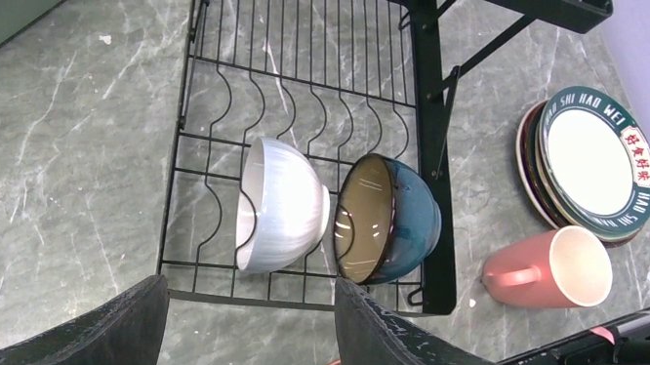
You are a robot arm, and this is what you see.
<question>So, are my fingers currently left of the pink mug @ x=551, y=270? Write 1 for yes and 0 for no.</question>
<answer>1</answer>
<question>is the round white ceramic bowl @ x=284, y=189 on the left or right of the robot's hand in this shot?</question>
<answer>right</answer>
<question>Relative to the round white ceramic bowl @ x=284, y=189, is the pink mug up or down in the image?</question>
<answer>down</answer>
